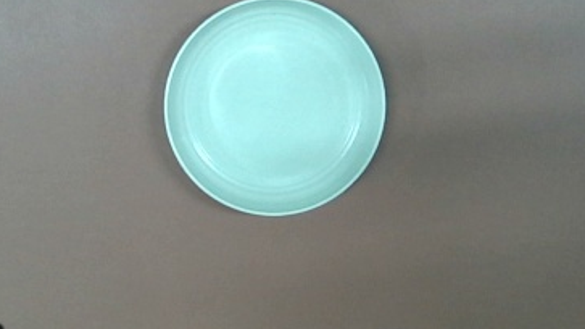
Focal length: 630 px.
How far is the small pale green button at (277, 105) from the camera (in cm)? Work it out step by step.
True span ~ 18.2 cm
Endpoints: (165, 105), (384, 105)
Apparent span = 384 - 165 = 219 px
Distance = focal length * true span / apparent span = 630 * 18.2 / 219 = 52.4 cm
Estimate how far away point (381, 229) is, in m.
0.55
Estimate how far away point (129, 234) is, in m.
0.56
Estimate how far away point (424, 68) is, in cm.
52.4
